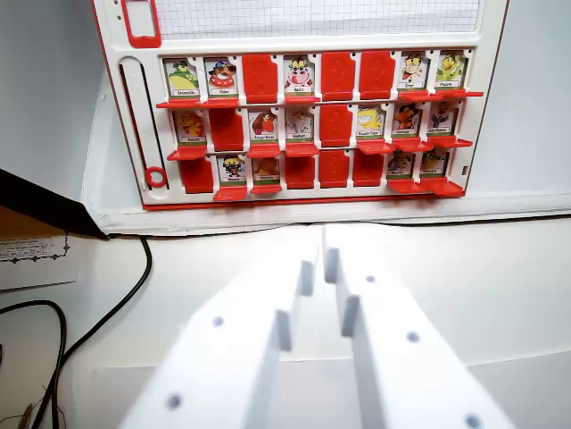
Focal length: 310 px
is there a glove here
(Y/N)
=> N
Locate a paper label and estimate the distance from the camera (centimetres).
=> x=31, y=245, 30.3 cm
Depth to the spot at x=213, y=241, please. (Unit: centimetres)
=> 30.9 cm
